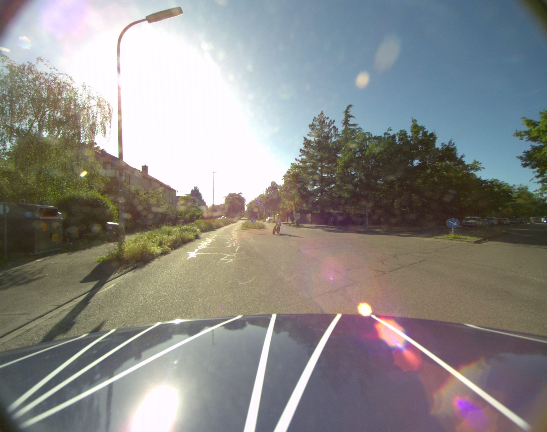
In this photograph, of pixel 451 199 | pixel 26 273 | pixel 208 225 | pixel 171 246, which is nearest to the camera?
pixel 26 273

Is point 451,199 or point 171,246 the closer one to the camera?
point 171,246

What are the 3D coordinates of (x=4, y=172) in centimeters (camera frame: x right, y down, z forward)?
(-1249, -213, 887)

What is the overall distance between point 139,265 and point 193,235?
23.4 feet

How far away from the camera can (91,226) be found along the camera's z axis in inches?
414

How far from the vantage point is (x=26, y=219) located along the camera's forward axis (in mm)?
6233

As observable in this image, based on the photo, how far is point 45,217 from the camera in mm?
7166

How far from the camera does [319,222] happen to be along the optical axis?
1259 inches

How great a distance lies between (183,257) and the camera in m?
7.93

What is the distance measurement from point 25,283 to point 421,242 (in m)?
17.0

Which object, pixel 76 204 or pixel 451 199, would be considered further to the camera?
pixel 451 199

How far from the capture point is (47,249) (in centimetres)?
687

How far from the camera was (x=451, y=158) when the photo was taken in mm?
23836

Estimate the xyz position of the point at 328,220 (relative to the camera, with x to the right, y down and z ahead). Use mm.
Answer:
(9086, 355, 32107)

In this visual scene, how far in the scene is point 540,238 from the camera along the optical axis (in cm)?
1587

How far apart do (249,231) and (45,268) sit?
14.8m

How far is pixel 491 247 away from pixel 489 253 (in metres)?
2.46

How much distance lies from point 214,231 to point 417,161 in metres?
29.6

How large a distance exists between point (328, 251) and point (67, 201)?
44.7 feet

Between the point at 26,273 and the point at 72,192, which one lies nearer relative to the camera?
the point at 26,273

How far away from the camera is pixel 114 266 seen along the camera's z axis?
5943 millimetres

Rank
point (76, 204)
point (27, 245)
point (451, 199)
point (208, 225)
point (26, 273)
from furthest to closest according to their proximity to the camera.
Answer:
point (451, 199)
point (208, 225)
point (76, 204)
point (27, 245)
point (26, 273)

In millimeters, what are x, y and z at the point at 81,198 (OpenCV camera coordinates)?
(-10231, -1061, 10170)
